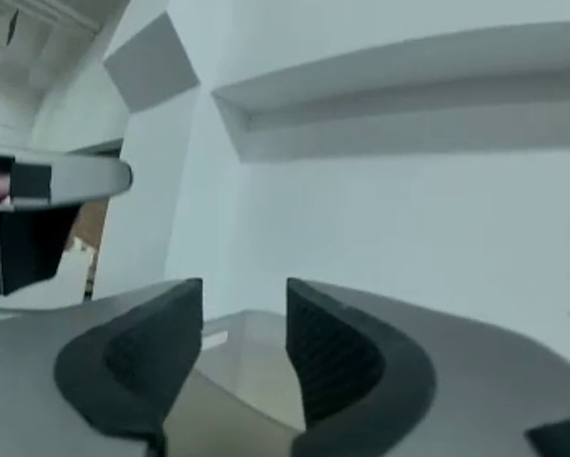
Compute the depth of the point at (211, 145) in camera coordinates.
It's roughly 0.567 meters from the lens.
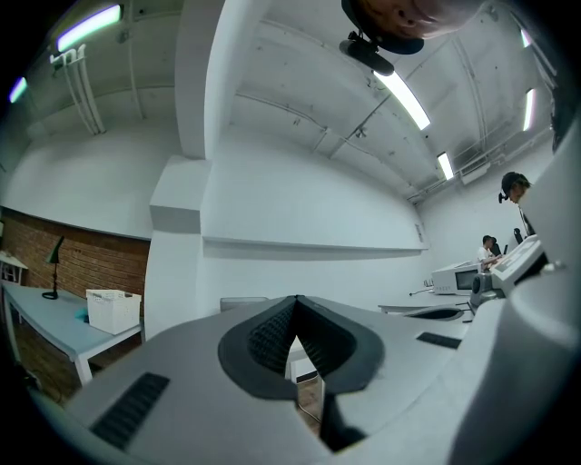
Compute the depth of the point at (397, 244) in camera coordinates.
It's roughly 2.240 meters from the lens.
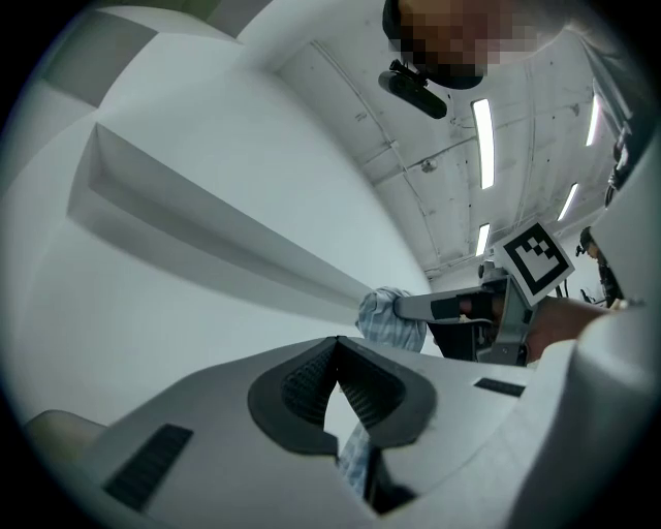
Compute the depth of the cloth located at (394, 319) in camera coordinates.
It's roughly 0.179 meters from the lens.
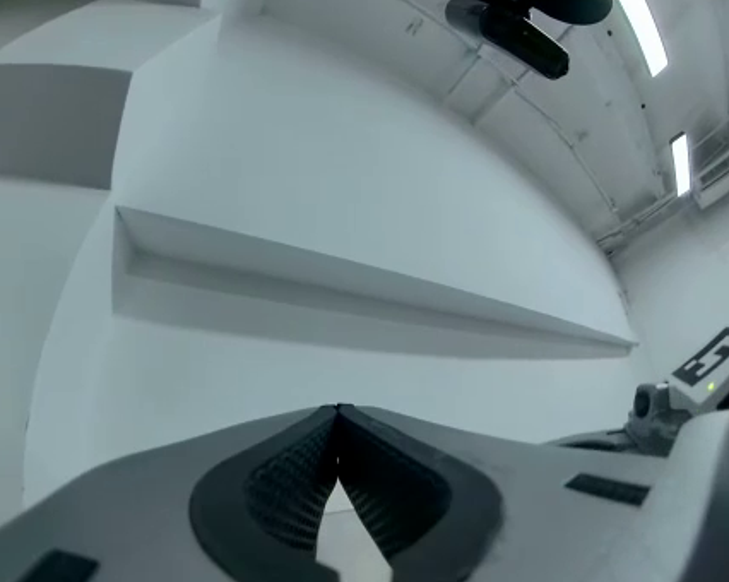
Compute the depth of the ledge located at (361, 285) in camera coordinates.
It's roughly 0.627 meters from the lens.
